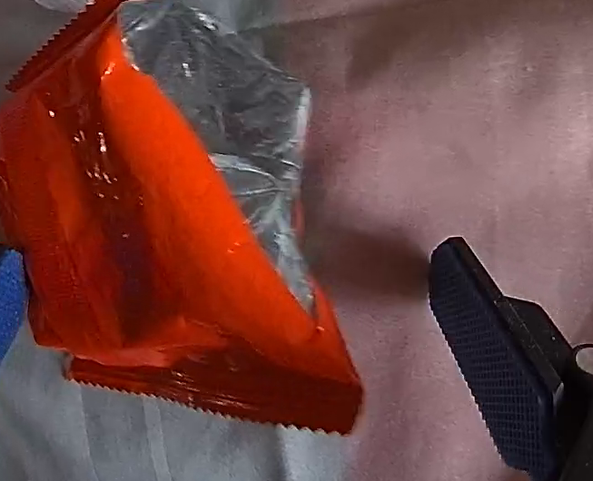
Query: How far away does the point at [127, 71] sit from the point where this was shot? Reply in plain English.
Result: The distance from the camera to the point at [127, 71] is 0.09 m.
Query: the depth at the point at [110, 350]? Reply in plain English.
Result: Relative to the camera, the point at [110, 350] sits at a depth of 0.10 m.
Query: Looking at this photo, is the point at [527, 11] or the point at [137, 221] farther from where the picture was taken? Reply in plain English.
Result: Of the pair the point at [527, 11] and the point at [137, 221], the one farther out is the point at [527, 11].
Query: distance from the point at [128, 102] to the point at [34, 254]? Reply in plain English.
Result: The estimated distance from the point at [34, 254] to the point at [128, 102] is 0.04 m.
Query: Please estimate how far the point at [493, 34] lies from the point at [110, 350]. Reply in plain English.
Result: The segment joining the point at [493, 34] and the point at [110, 350] has a length of 0.11 m.
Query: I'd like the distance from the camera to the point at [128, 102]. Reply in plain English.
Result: The distance from the camera to the point at [128, 102] comes out to 0.09 m.
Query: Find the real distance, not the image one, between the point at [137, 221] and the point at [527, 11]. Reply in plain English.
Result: The estimated distance from the point at [527, 11] to the point at [137, 221] is 0.10 m.
